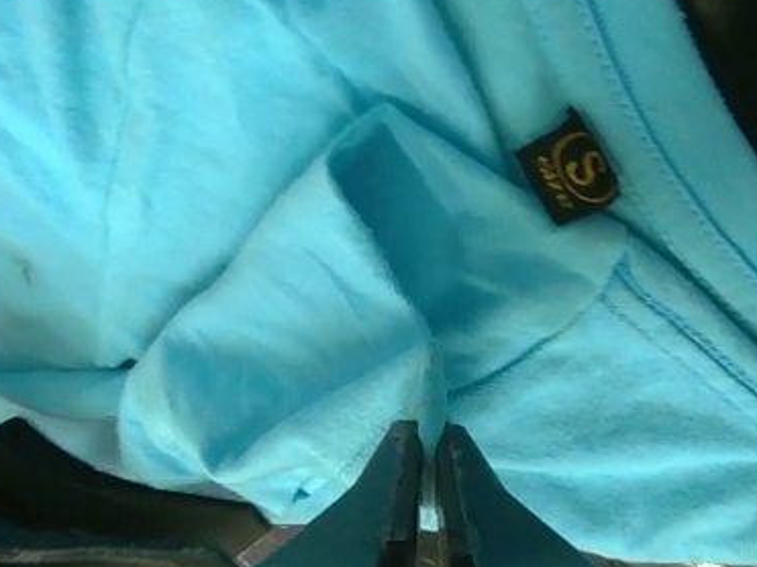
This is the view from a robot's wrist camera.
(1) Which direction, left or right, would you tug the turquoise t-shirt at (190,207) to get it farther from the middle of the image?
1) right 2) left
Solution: 2)
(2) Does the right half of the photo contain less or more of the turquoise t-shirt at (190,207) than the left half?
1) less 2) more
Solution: 1)
